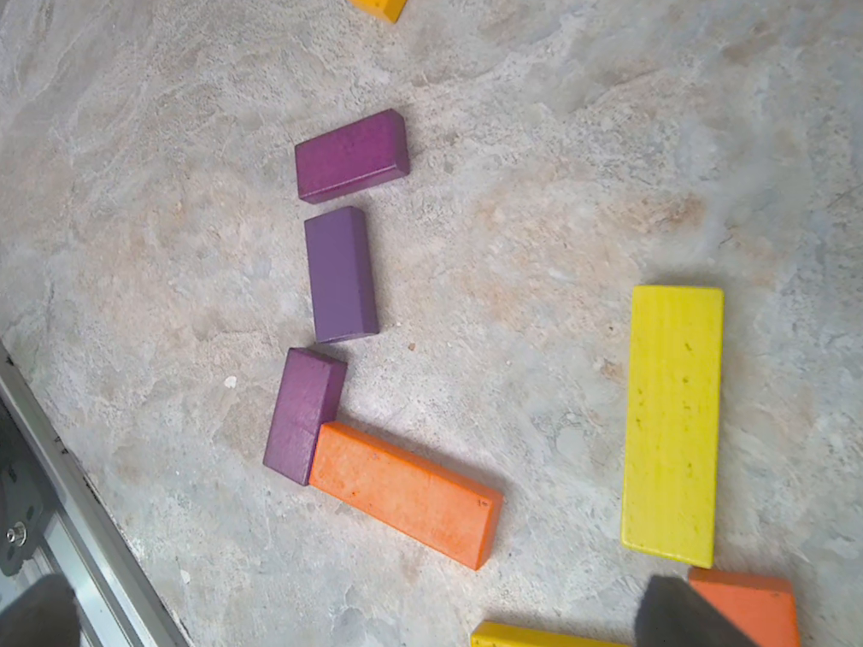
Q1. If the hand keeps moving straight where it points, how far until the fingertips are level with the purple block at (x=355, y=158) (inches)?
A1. 8.8 in

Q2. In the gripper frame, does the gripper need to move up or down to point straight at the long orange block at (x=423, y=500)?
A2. Down

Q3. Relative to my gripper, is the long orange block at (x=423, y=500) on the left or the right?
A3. Right

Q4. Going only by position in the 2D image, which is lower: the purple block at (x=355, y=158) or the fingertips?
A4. The fingertips

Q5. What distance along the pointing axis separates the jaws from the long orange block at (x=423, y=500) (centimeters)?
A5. 12.3 cm

